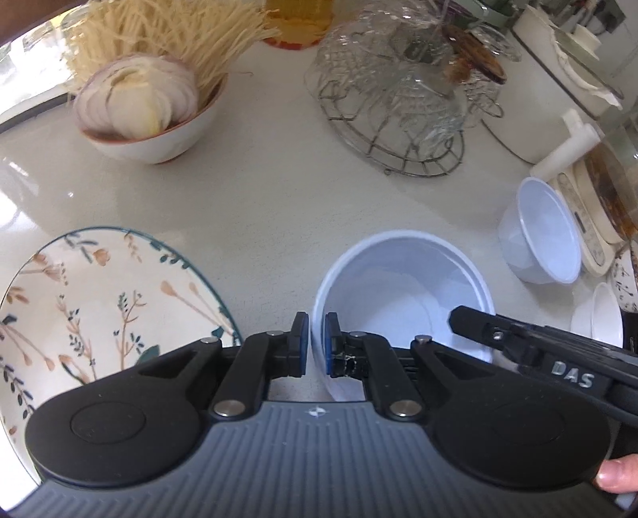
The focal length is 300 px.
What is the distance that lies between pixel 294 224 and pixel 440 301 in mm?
122

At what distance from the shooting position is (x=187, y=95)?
0.148m

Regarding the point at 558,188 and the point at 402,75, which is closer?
the point at 402,75

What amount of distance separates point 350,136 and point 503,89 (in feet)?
0.753

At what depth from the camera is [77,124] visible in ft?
0.441

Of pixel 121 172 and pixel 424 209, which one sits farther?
pixel 424 209

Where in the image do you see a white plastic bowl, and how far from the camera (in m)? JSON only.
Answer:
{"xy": [403, 291], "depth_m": 0.204}

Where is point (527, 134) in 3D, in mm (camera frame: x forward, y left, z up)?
(296, -273, 149)

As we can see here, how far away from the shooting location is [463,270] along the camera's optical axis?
18.1cm

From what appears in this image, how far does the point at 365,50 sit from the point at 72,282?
0.261 meters

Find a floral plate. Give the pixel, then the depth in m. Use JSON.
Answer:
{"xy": [100, 311], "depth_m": 0.145}

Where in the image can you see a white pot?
[558, 80]

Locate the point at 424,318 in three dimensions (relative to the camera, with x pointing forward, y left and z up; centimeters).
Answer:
(20.1, -7.6, -4.9)

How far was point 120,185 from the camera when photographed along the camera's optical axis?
20.4 cm

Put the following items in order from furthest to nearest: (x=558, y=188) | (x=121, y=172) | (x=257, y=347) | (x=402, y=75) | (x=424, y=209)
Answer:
(x=558, y=188) > (x=424, y=209) > (x=121, y=172) > (x=402, y=75) > (x=257, y=347)

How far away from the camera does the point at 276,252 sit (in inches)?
8.46

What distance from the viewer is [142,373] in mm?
68

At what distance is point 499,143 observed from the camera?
336 millimetres

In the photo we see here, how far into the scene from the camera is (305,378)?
18.7 centimetres

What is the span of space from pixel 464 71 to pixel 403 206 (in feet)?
0.422
